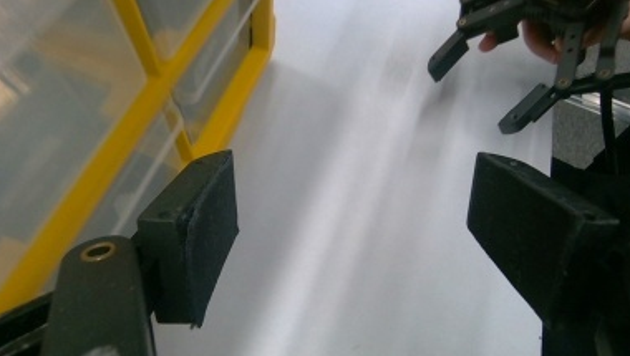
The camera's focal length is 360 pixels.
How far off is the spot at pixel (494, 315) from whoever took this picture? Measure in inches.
about 10.6 in
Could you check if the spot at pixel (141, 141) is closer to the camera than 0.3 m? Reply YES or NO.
YES
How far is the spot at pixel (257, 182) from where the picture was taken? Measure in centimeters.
about 29.0 cm
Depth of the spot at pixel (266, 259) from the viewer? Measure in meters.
about 0.266 m
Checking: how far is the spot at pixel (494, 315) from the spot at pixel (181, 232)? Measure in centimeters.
about 27.4 cm
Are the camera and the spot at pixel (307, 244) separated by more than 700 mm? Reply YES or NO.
NO
